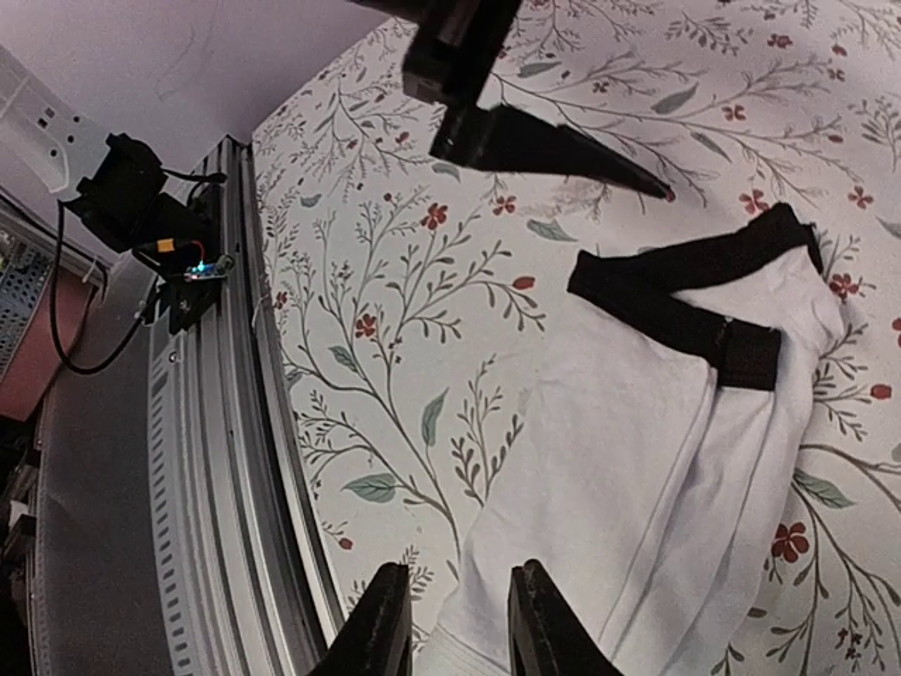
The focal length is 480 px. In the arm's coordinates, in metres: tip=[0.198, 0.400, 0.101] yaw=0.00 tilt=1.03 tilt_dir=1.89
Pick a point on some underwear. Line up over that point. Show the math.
Underwear: pixel (634, 423)
Spot straight below the gripper: (568, 573)
Gap right in the image: about 0.033 m
Gap up in the image: about 0.048 m
Image right, in the arm's axes = (cos(yaw), sin(yaw)) = (cos(0.00), sin(0.00)) = (1.000, 0.000)
Image up, in the arm's axes = (-sin(yaw), cos(yaw)) = (0.000, 1.000)
Move = gap right * image right + gap up * image up = 0.033 * (1.000, 0.000) + 0.048 * (0.000, 1.000) = (0.033, 0.048) m
Target = tip + move = (0.198, 0.400) + (0.033, 0.048) = (0.231, 0.448) m
Length of the move = sqrt(0.033^2 + 0.048^2) = 0.058 m
Lined up already (within 0.02 m)? 0.058 >= 0.02, so no
